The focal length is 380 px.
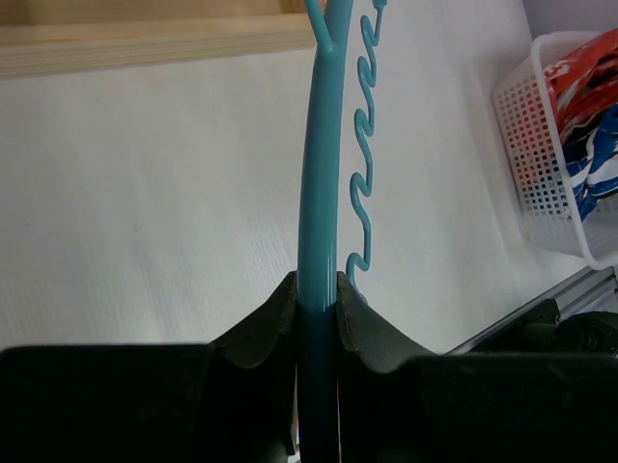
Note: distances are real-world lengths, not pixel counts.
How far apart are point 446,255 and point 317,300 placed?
475mm

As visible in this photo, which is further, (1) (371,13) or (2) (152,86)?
(1) (371,13)

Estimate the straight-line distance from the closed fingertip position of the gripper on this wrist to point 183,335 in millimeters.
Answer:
270

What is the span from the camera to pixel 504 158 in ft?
2.047

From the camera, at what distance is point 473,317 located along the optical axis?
553mm

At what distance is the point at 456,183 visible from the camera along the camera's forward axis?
1.853ft

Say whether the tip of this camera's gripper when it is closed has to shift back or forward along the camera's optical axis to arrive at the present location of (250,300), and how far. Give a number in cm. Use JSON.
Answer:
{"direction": "forward", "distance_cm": 25.6}

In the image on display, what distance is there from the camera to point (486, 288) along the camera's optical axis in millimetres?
572

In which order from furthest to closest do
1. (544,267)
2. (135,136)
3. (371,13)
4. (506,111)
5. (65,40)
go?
(544,267), (506,111), (371,13), (135,136), (65,40)

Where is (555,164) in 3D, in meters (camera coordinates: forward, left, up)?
(0.531, -0.344, 0.096)

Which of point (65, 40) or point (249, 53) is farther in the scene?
point (249, 53)

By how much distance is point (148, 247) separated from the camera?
14.36 inches

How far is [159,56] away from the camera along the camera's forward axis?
37.7 cm

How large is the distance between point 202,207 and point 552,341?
1.620ft

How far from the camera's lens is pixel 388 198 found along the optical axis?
0.504 metres

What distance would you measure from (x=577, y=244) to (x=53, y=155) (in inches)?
25.60

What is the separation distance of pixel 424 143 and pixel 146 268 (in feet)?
1.326

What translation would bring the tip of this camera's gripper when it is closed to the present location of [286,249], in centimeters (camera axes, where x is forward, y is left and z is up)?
(28.1, 3.2, 0.0)

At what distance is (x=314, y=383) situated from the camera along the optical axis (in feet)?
0.332

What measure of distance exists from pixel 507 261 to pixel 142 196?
1.764 feet

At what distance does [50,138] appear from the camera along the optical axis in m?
0.337

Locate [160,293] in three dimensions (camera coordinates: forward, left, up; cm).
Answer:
(36.6, 14.9, -6.0)

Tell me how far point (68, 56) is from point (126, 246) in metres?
0.175

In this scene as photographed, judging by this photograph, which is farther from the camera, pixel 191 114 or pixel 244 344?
pixel 191 114

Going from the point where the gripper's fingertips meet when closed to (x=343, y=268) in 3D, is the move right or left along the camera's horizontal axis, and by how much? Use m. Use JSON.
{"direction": "right", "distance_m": 0.035}

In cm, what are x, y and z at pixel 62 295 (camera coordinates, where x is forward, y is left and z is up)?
(32.9, 22.2, -5.6)

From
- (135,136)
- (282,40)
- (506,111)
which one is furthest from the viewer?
(506,111)
